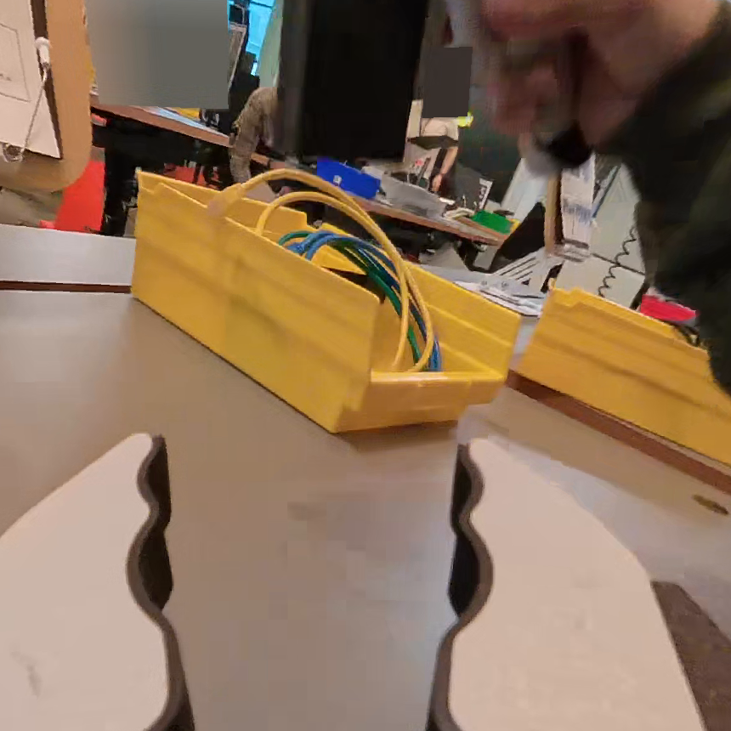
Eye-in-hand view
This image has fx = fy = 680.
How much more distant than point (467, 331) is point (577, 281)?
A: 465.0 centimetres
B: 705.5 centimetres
A
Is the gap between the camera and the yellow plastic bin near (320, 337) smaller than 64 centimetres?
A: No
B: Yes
B
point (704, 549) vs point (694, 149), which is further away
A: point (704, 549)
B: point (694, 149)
A
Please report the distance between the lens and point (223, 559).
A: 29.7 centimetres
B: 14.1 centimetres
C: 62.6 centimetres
A
